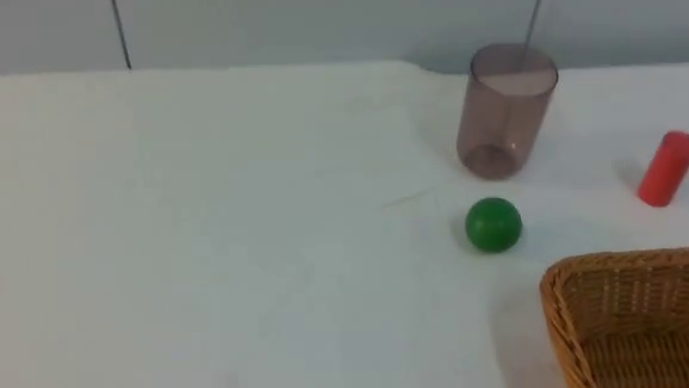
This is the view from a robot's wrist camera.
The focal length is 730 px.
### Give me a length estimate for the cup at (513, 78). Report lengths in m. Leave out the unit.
0.117

